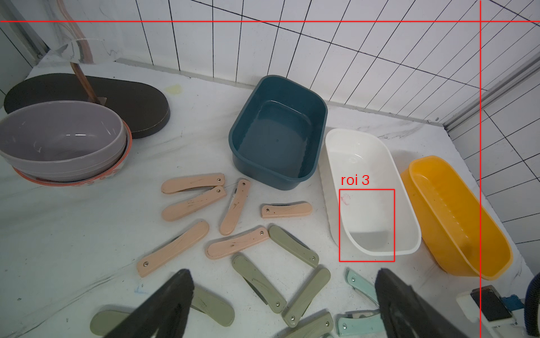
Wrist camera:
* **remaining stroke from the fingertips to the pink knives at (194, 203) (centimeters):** 18.8
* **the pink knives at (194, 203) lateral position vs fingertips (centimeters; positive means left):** 13.7
